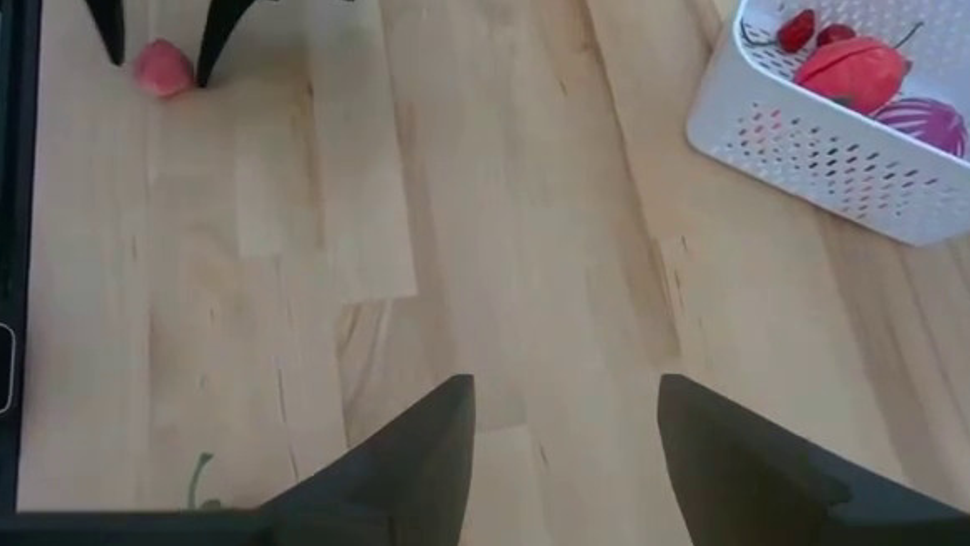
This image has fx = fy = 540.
If the image gets a direction arrow showing which way the gripper must move to reach the toy, does it point right or left?
right
Relative to the gripper in the camera image, which side does the toy leave unoccupied, left or right?
left
